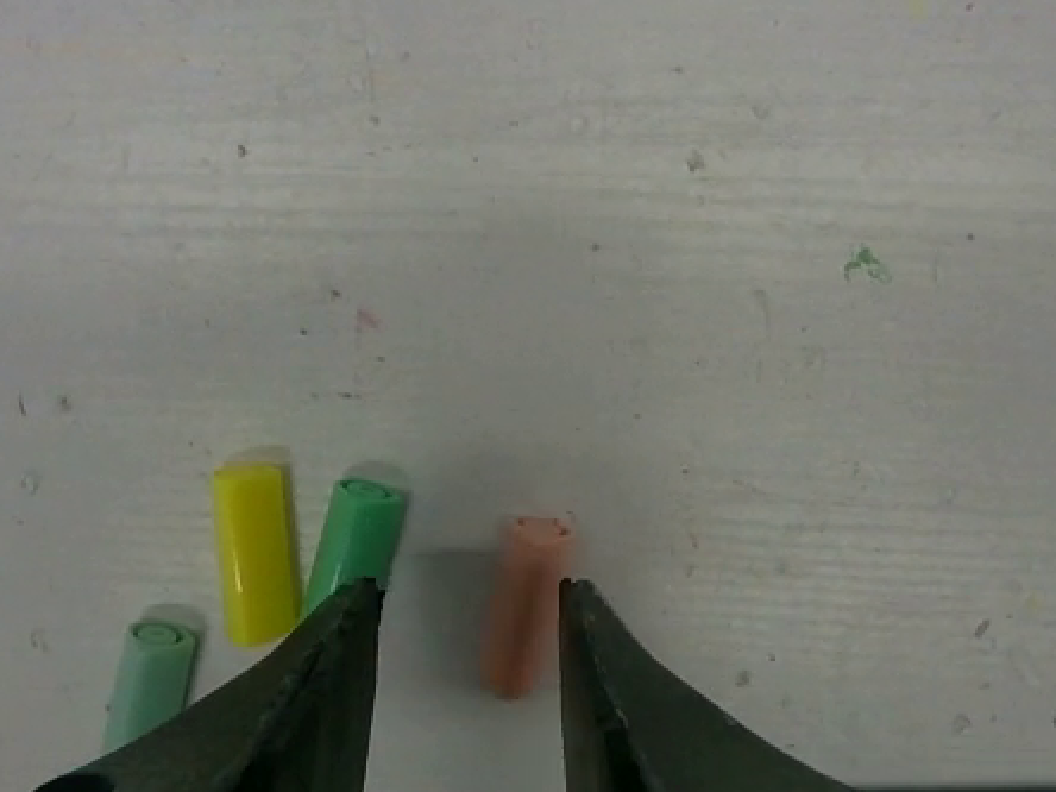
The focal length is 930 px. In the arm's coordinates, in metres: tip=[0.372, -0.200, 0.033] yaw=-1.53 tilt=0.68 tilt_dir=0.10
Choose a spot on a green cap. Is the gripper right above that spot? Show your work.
Green cap: pixel (362, 526)
Spot straight below the gripper: (491, 570)
Gap right in the picture ~ -0.022 m
Gap up in the picture ~ 0.009 m
Picture right, in the arm's axes = (cos(yaw), sin(yaw)) = (cos(-1.53), sin(-1.53)) = (0.041, -0.999)
Picture up, in the arm's axes = (-sin(yaw), cos(yaw)) = (0.999, 0.041)
Move = gap right * picture right + gap up * picture up = -0.022 * (0.041, -0.999) + 0.009 * (0.999, 0.041) = (0.008, 0.022) m
Goal = tip + move = (0.372, -0.200) + (0.008, 0.022) = (0.380, -0.178) m
Distance to move = sqrt(0.008**2 + 0.022**2) = 0.023 m
Lined up (within 0.02 m)? 0.023 >= 0.02, so no
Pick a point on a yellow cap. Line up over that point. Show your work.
Yellow cap: pixel (250, 491)
Spot straight below the gripper: (491, 570)
Gap right in the picture ~ -0.041 m
Gap up in the picture ~ 0.015 m
Picture right, in the arm's axes = (cos(yaw), sin(yaw)) = (cos(-1.53), sin(-1.53)) = (0.041, -0.999)
Picture up, in the arm's axes = (-sin(yaw), cos(yaw)) = (0.999, 0.041)
Move = gap right * picture right + gap up * picture up = -0.041 * (0.041, -0.999) + 0.015 * (0.999, 0.041) = (0.013, 0.042) m
Goal = tip + move = (0.372, -0.200) + (0.013, 0.042) = (0.385, -0.158) m
Distance to move = sqrt(0.013**2 + 0.042**2) = 0.044 m
Lined up before moving (within 0.02 m)? 0.044 >= 0.02, so no
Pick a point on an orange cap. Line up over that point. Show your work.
Orange cap: pixel (536, 543)
Spot straight below the gripper: (491, 570)
Gap right in the picture ~ 0.008 m
Gap up in the picture ~ 0.006 m
Picture right, in the arm's axes = (cos(yaw), sin(yaw)) = (cos(-1.53), sin(-1.53)) = (0.041, -0.999)
Picture up, in the arm's axes = (-sin(yaw), cos(yaw)) = (0.999, 0.041)
Move = gap right * picture right + gap up * picture up = 0.008 * (0.041, -0.999) + 0.006 * (0.999, 0.041) = (0.006, -0.008) m
Goal = tip + move = (0.372, -0.200) + (0.006, -0.008) = (0.378, -0.208) m
Distance to move = sqrt(0.006**2 + (-0.008)**2) = 0.010 m
Lined up before moving (within 0.02 m)? 0.010 < 0.02, so yes
